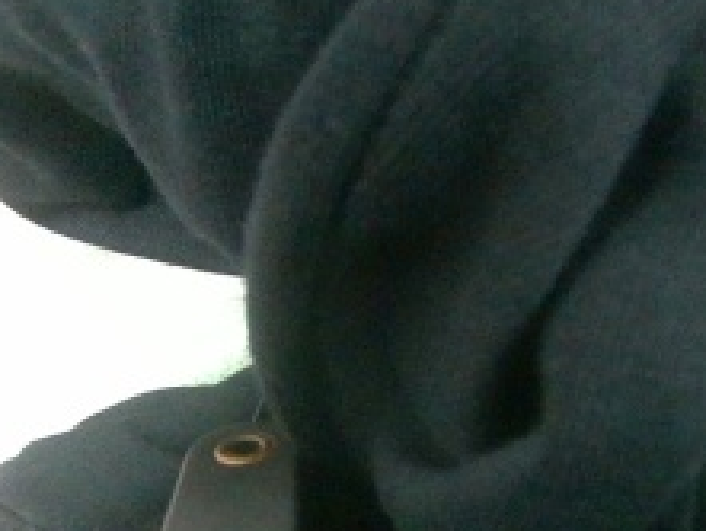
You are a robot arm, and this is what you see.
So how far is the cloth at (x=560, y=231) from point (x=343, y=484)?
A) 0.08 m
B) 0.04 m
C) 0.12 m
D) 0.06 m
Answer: B
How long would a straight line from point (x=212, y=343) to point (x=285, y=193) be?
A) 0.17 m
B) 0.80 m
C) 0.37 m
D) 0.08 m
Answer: D
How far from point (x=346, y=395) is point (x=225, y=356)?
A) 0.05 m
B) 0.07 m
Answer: B
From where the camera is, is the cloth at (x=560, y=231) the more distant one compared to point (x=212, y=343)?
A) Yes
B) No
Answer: B
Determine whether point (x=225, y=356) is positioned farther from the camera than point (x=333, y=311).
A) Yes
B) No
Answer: A
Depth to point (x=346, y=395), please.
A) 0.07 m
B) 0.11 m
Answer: A
